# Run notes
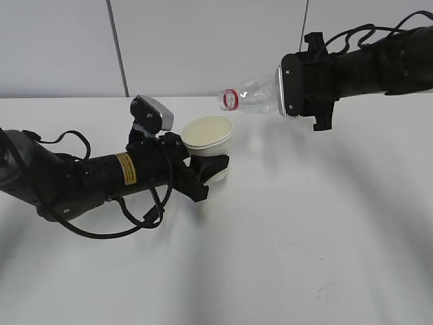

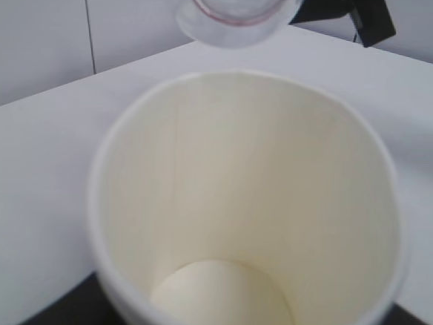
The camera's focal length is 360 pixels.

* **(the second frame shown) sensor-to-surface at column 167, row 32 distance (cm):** 51.0
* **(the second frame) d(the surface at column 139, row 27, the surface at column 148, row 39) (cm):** 2.3
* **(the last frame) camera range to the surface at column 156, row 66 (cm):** 45.9
